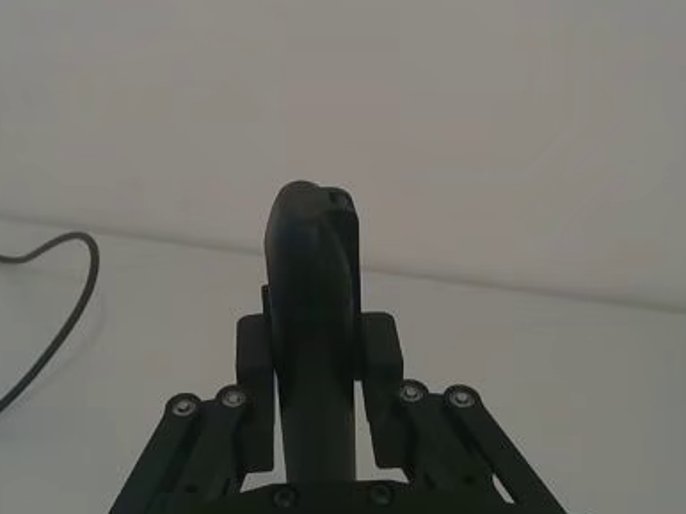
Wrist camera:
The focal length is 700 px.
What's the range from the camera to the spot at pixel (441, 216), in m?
0.493 m
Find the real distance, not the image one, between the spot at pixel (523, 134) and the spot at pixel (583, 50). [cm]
6.2 cm
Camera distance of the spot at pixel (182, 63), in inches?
18.5 in
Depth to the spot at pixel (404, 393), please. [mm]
157 mm
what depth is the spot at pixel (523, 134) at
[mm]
453 mm
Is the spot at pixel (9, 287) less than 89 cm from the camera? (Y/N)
Y
